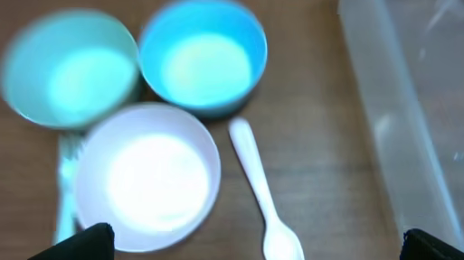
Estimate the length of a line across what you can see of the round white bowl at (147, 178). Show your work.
Physical size ≈ 12.1 cm
Edge pixels: (147, 104), (147, 251)
Apparent size = 251 − 104 = 147 px
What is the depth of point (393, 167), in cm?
27.1
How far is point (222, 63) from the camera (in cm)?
32.2
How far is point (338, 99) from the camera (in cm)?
31.1
